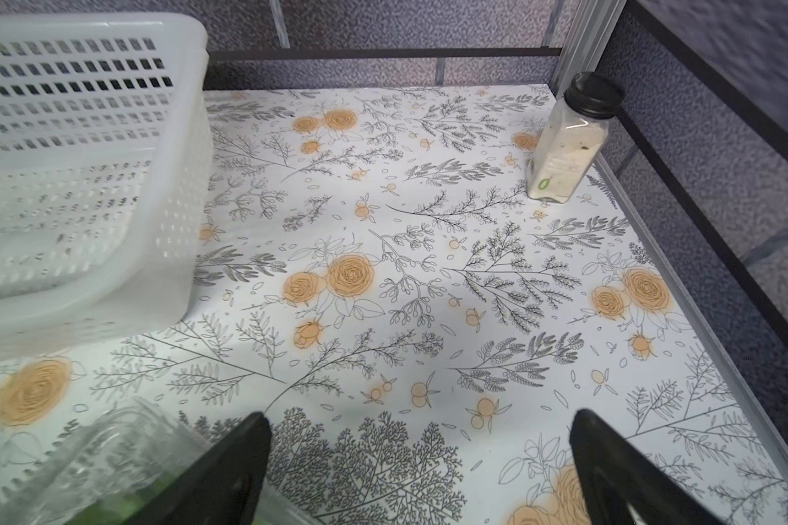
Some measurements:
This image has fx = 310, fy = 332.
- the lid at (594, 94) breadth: 41 mm.
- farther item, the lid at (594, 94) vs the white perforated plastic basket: The white perforated plastic basket.
